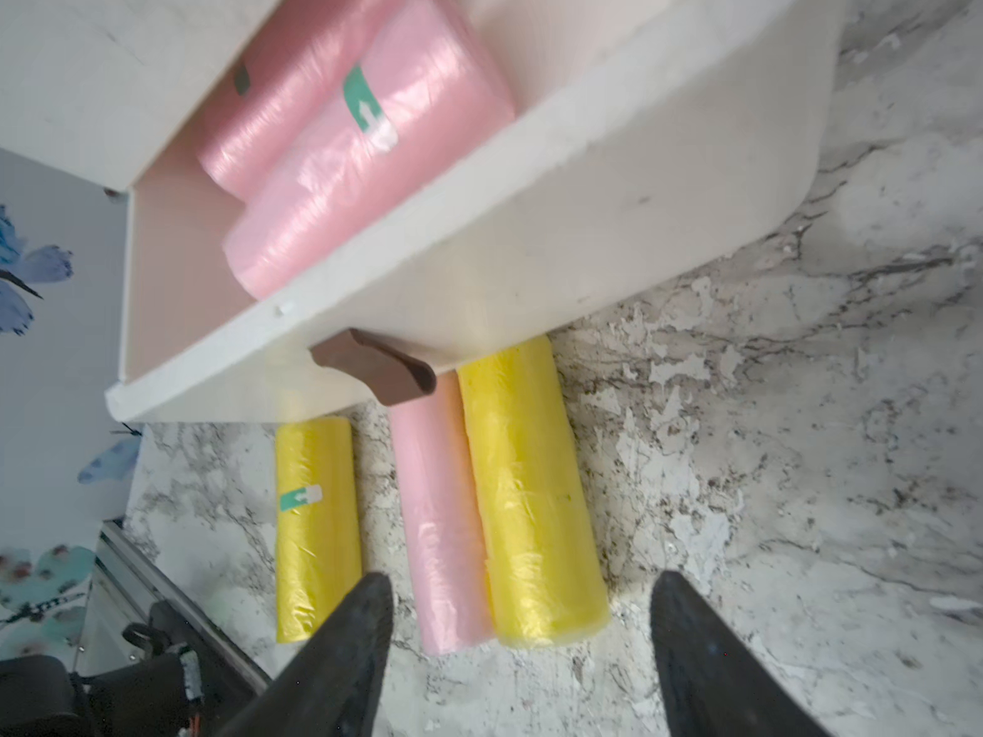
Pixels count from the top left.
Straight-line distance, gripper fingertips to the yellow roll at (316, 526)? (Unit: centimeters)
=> 22.0 centimeters
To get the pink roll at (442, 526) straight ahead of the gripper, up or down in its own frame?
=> down
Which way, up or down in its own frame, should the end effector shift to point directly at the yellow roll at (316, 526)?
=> down
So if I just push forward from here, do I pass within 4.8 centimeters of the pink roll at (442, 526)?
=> no
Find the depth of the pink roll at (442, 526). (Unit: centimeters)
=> 21.1 centimeters
